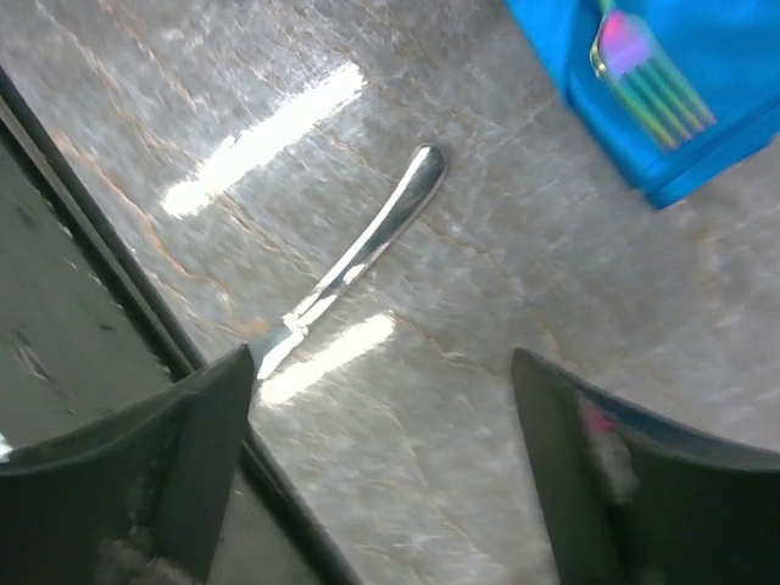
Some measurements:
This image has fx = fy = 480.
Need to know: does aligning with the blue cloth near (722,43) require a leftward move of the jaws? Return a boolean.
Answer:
false
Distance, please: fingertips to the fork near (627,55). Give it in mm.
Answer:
about 168 mm
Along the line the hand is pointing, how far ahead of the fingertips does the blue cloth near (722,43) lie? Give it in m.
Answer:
about 0.121 m
